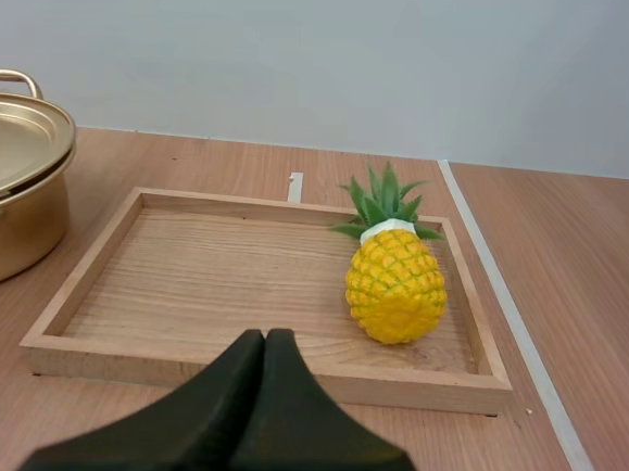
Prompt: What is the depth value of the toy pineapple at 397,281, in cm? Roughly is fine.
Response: about 23 centimeters

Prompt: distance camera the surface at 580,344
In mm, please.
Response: about 288 millimeters

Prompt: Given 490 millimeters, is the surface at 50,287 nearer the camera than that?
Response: yep

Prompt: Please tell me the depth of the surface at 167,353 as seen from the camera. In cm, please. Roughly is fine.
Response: about 23 centimeters

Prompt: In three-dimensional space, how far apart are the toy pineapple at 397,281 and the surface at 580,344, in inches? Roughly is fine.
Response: about 6 inches

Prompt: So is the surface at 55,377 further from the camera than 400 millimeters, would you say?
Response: nope

